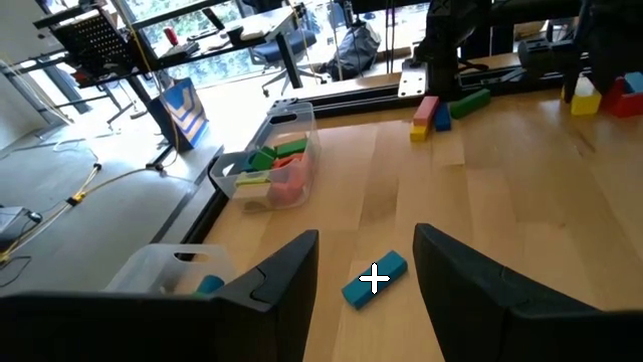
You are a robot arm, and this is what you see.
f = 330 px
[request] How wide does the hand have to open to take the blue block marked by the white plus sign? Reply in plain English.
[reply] The physical width of the blue block marked by the white plus sign comes out to 2.7cm.
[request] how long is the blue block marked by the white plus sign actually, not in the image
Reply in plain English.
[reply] The length of the blue block marked by the white plus sign is about 7.9cm.
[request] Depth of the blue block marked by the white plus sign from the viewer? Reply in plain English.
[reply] The distance from the camera to the blue block marked by the white plus sign is 35.2cm.
